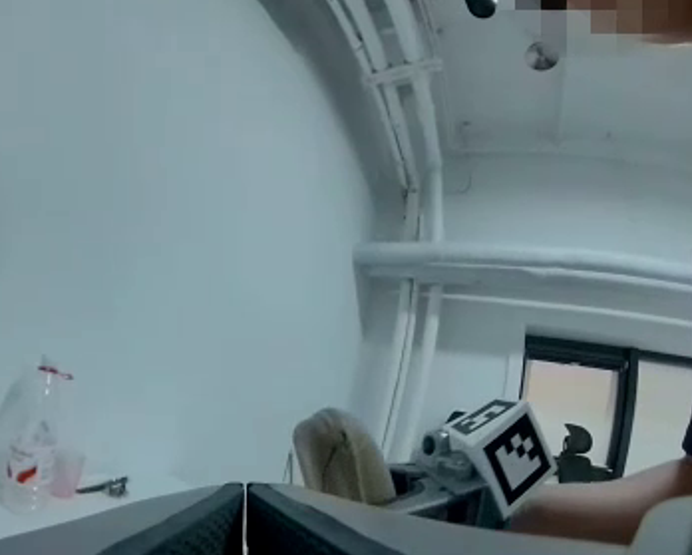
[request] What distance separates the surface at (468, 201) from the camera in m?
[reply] approximately 2.42 metres
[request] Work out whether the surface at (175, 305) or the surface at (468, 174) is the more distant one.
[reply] the surface at (468, 174)
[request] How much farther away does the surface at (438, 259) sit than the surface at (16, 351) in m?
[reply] approximately 1.63 metres
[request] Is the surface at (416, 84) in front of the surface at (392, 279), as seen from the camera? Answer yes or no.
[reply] yes
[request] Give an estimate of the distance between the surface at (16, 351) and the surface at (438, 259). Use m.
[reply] approximately 2.03 metres
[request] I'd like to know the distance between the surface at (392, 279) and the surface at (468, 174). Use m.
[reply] approximately 1.06 metres
